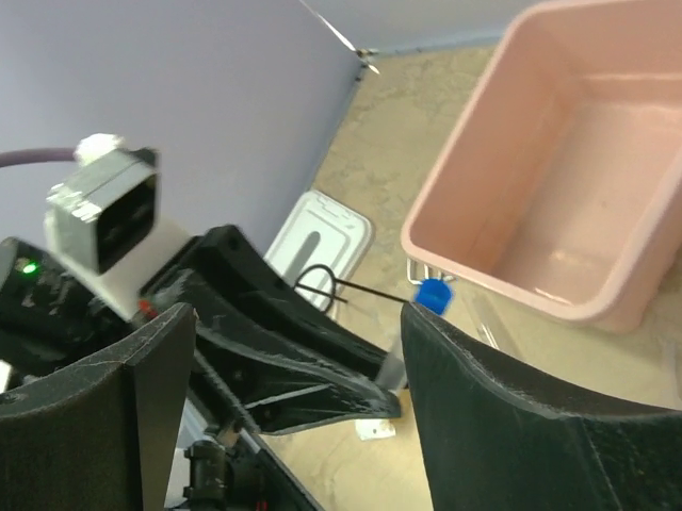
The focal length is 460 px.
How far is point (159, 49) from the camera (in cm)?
74.3
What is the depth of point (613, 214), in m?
0.476
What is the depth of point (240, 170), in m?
0.876
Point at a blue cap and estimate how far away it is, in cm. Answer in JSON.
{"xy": [439, 297], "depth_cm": 17.0}
